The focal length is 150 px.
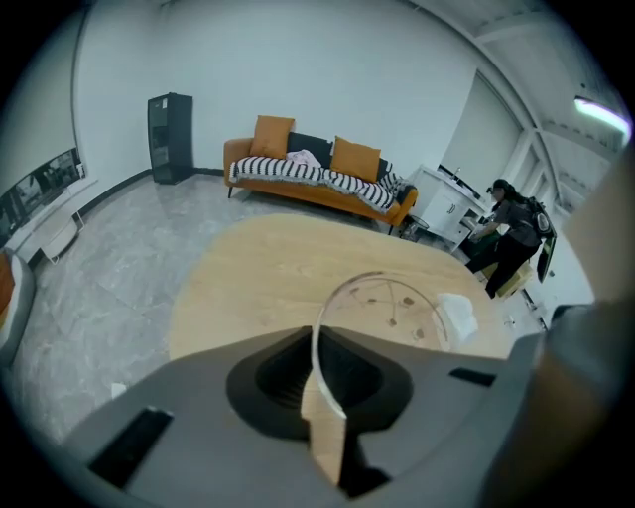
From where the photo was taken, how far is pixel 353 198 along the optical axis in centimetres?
119.5

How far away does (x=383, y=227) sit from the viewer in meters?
1.60

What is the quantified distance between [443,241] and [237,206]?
2.83m

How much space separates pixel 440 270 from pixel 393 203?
3.208 feet

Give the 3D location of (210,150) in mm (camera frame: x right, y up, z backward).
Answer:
(-1316, 1328, -1443)

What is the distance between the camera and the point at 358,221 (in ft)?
5.09

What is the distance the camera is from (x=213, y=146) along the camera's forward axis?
1.41 m

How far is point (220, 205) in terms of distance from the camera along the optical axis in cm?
119.3

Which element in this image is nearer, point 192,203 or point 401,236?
point 192,203

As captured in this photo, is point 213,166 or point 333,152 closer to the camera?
point 333,152

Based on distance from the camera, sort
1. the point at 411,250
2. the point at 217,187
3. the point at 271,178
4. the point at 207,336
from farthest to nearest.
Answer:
1. the point at 217,187
2. the point at 271,178
3. the point at 411,250
4. the point at 207,336

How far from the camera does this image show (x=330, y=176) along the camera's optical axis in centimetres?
119.8

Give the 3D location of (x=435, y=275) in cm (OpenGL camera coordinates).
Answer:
(38.0, -6.4, -40.1)

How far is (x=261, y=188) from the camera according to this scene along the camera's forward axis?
1.17m

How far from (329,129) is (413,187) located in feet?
3.44

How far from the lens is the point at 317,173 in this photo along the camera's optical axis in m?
1.19

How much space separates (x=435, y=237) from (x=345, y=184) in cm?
181.7

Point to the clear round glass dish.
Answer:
(398, 303)
